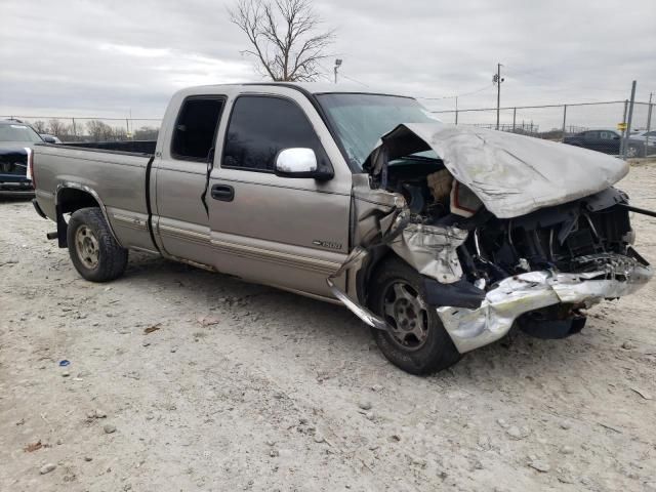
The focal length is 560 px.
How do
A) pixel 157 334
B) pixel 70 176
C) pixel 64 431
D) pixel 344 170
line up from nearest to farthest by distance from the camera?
pixel 64 431, pixel 344 170, pixel 157 334, pixel 70 176

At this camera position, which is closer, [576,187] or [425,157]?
[576,187]

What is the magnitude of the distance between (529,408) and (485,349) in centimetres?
78

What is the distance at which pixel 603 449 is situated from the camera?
2.87 m

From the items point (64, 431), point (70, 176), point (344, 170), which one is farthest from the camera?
point (70, 176)

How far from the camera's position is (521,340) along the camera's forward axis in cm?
413

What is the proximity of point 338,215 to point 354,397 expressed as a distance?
1.16m

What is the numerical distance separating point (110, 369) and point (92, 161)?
101 inches

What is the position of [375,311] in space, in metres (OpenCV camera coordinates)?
(0.32, 0.44, 3.81)

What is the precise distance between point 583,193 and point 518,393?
4.14ft

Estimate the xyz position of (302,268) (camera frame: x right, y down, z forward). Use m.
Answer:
(-0.18, 0.16, 4.02)

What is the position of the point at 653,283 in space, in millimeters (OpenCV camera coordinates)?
(3007, 346, 5219)

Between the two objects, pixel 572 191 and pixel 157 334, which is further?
pixel 157 334

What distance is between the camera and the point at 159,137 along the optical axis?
513cm

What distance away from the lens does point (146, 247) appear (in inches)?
212

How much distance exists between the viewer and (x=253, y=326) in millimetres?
4594

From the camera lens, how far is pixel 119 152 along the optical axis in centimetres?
555

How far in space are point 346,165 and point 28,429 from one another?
8.05ft

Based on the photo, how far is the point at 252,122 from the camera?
4.41 metres

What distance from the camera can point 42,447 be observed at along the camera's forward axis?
9.78ft

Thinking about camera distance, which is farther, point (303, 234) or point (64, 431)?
point (303, 234)

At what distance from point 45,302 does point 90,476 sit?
3.03 metres

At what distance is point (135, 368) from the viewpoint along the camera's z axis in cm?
387
